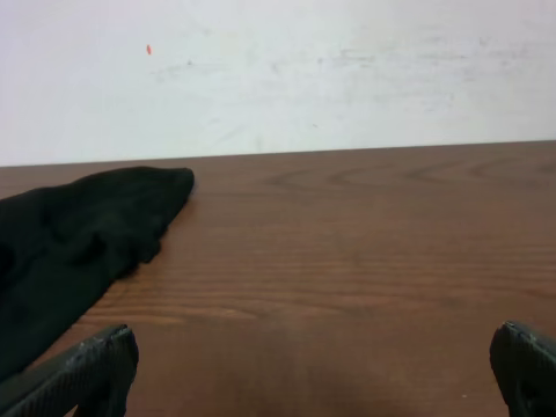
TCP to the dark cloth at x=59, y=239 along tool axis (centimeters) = 25.4
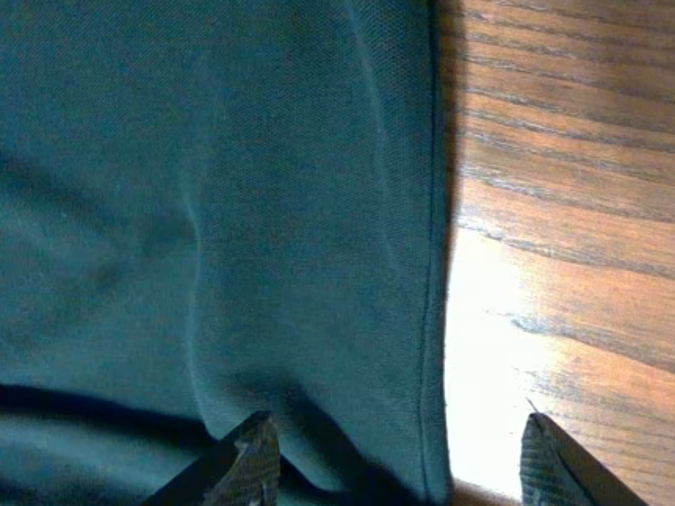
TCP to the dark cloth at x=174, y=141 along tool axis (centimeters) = 10.0
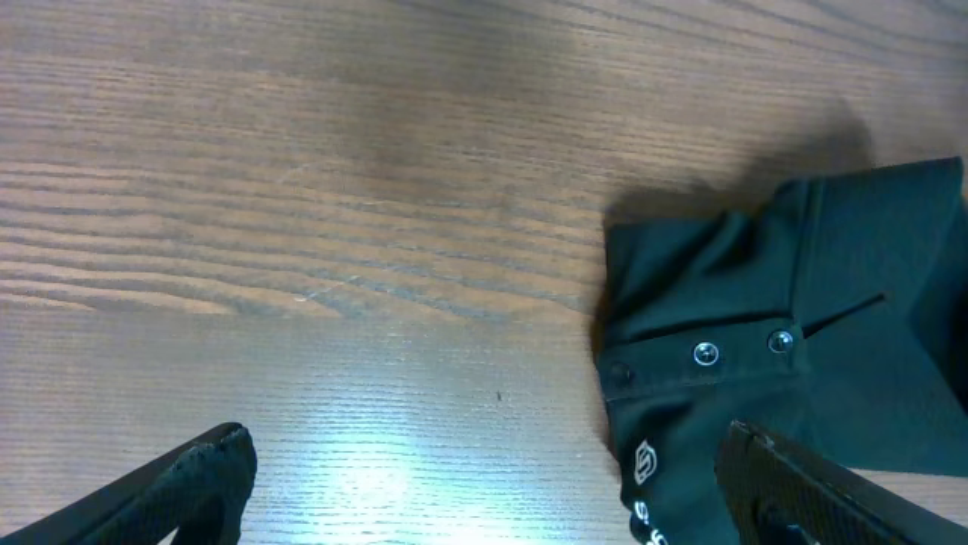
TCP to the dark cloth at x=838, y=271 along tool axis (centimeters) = 17.5
